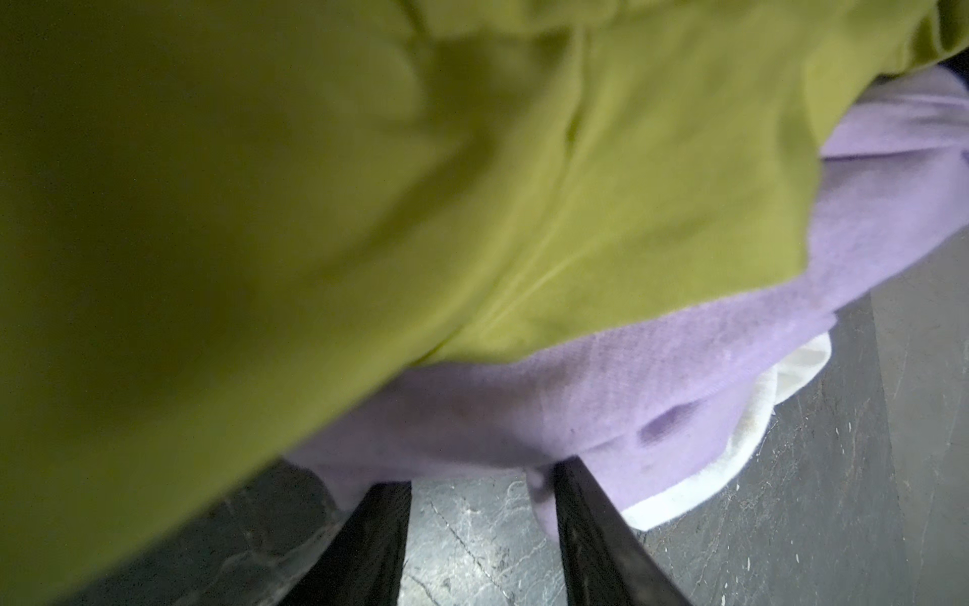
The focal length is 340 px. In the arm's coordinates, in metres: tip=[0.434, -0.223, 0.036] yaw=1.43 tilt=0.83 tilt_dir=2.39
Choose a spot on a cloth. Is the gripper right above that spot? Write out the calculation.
Cloth: at (637, 396)
Where the gripper would land: (481, 485)
Error right in the image ≈ 0.015 m
Error up in the image ≈ 0.024 m
Image right, in the arm's axes = (cos(yaw), sin(yaw)) = (cos(1.43), sin(1.43)) = (0.140, 0.990)
Image up, in the arm's axes = (-sin(yaw), cos(yaw)) = (-0.990, 0.140)
Move = error right × image right + error up × image up = 0.015 × (0.140, 0.990) + 0.024 × (-0.990, 0.140) = (-0.022, 0.018) m
New position = tip + move = (0.434, -0.223) + (-0.022, 0.018) = (0.412, -0.205) m
Distance to move = √((-0.022)² + 0.018²) = 0.028 m
Lined up (within 0.02 m)? 0.028 ≥ 0.02, so no
